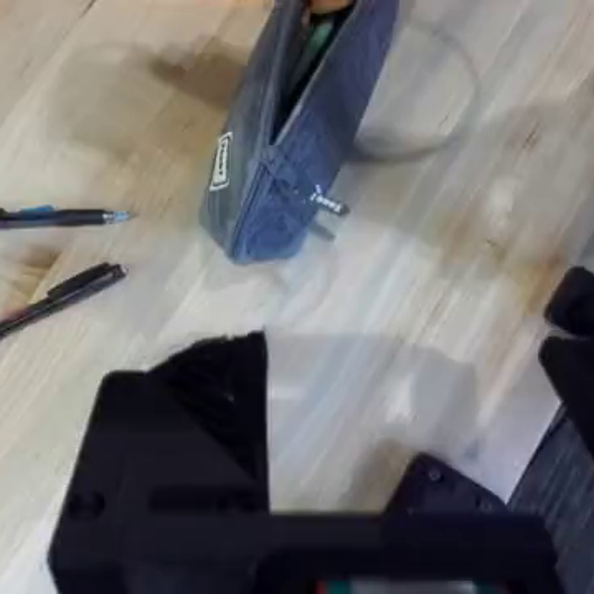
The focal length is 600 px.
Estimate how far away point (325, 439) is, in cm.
41.9
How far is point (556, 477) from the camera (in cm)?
124.0
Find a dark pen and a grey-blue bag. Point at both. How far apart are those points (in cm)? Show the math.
Dark pen: at (99, 278), depth ≈ 41.9 cm
Grey-blue bag: at (286, 141), depth ≈ 34.9 cm
Gap in the image plane ≈ 14.9 cm
Depth gap = 41.9 - 34.9 = 7.0 cm
Total distance = √(gap in the image plane² + depth gap²) = √(14.9² + 7.0²) = 16.5 cm
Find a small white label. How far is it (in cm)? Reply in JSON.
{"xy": [220, 175], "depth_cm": 39.2}
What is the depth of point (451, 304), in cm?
43.4
